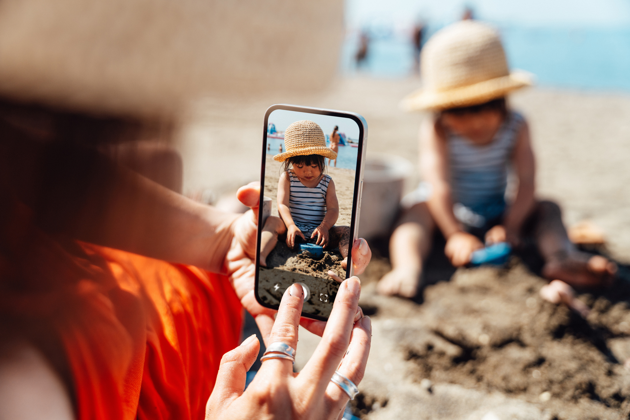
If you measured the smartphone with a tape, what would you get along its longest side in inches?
5.6 inches.
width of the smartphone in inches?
2.7 inches.
